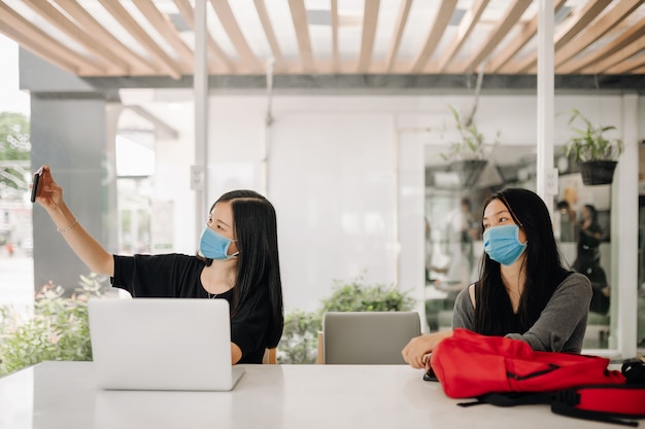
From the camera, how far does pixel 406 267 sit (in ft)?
11.6

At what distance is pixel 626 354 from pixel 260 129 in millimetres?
2487

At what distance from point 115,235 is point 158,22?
1.21 m

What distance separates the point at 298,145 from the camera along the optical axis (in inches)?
139

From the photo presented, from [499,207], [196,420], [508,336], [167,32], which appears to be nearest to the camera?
[196,420]

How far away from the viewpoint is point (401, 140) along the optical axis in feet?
11.6

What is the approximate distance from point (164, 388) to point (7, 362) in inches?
89.6

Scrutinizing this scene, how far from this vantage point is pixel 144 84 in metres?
3.49

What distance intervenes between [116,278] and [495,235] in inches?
57.7

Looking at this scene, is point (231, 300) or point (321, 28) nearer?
point (231, 300)

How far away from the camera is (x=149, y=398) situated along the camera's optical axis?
1.57m

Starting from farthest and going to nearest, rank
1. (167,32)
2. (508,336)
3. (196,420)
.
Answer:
(167,32), (508,336), (196,420)

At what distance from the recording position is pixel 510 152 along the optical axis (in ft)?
11.5

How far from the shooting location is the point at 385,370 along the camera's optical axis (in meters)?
1.88

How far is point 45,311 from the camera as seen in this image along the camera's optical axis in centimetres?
344

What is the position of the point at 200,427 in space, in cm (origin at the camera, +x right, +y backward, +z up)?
(-27, -135, -47)

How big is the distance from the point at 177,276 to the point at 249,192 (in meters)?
0.43

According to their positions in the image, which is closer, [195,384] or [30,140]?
[195,384]

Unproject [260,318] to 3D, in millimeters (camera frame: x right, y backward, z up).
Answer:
(-218, -2117, -364)

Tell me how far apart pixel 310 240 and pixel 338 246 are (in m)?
0.17

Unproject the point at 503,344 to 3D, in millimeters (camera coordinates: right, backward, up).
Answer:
(477, -1599, -343)

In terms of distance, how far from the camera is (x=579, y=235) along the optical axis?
3506 millimetres

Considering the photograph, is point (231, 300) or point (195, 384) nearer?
point (195, 384)
